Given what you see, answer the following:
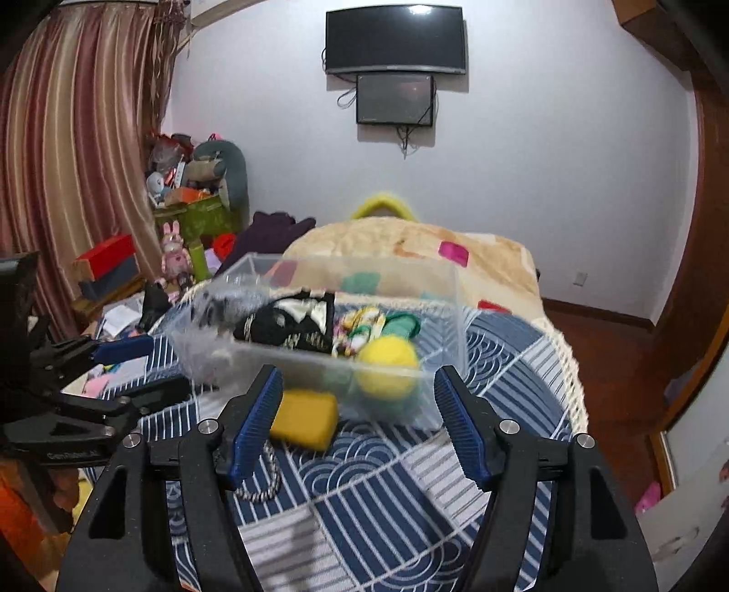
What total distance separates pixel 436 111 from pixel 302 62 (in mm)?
824

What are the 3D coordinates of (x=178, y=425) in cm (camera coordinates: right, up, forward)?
(-17.4, -12.0, 21.7)

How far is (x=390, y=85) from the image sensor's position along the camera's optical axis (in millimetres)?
1087

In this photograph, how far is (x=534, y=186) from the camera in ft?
3.92

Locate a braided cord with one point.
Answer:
[262, 483]

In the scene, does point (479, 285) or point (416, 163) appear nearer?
point (479, 285)

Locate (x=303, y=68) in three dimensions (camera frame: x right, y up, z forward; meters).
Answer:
(-0.304, 1.334, 1.178)

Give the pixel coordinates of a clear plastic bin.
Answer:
(451, 292)

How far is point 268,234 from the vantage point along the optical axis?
841mm

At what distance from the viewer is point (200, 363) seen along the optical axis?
0.23 metres

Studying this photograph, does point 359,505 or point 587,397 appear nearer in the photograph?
point 359,505

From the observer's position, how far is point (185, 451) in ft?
0.20

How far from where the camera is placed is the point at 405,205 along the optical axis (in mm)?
1482

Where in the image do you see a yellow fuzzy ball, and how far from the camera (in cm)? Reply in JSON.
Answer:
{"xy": [387, 367], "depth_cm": 17.4}

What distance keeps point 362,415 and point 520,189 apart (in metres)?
1.51

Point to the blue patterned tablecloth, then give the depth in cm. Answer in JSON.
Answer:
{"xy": [387, 492], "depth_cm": 16.3}

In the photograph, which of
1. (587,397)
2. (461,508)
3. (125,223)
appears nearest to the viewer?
(461,508)

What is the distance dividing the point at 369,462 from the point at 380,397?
0.170 ft

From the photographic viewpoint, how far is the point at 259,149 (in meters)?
1.51

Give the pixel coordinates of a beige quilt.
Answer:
[410,251]

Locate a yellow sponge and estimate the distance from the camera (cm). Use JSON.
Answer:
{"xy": [303, 419], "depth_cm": 18.8}

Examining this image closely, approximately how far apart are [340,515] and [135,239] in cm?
194.3

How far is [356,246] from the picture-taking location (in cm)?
75.2
